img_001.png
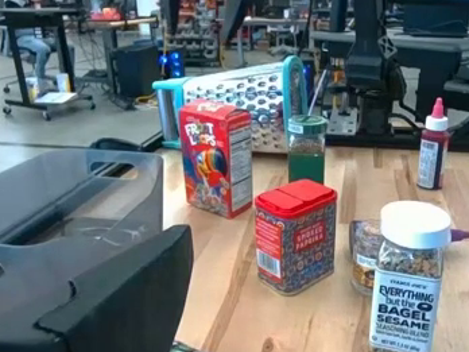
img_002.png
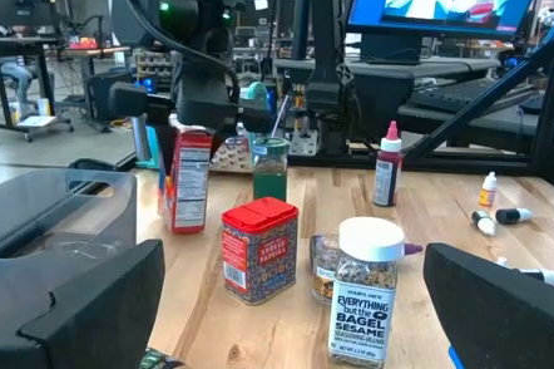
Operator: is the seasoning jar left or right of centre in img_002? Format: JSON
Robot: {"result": "right"}
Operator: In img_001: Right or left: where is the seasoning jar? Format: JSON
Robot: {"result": "right"}
